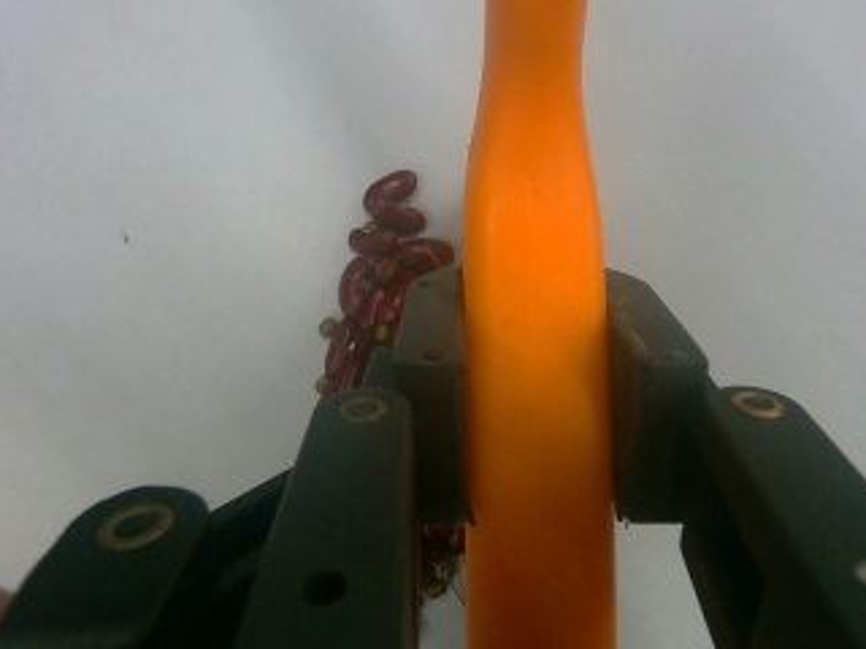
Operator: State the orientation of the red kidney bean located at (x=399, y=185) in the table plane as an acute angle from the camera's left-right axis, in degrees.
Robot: 28
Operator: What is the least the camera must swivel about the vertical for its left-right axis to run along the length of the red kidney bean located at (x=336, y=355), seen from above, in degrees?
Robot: 64
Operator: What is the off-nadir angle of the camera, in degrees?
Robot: 6
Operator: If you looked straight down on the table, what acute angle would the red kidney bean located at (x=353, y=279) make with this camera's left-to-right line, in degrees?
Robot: 83
